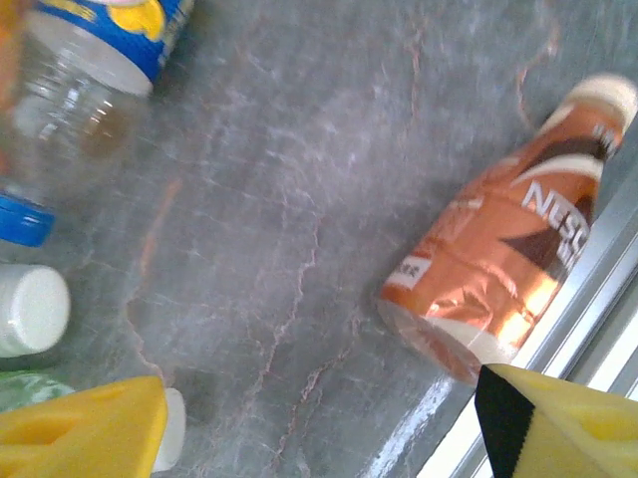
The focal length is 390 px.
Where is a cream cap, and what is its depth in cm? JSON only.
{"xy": [607, 92], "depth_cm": 18.6}
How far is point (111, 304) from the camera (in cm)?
20.3
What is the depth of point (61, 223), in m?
0.210
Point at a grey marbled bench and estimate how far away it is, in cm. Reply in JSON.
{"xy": [299, 199], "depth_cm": 21.2}
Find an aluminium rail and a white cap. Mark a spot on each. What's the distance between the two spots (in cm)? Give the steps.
Aluminium rail: pixel (598, 329), depth: about 19.3 cm
White cap: pixel (30, 309), depth: about 16.9 cm
Offset across the image: about 26.5 cm
Depth offset = 19.3 - 16.9 = 2.4 cm
Straight-line distance = sqrt(offset across the image^2 + depth offset^2) = sqrt(26.5^2 + 2.4^2) = 26.6 cm
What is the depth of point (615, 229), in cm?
20.4
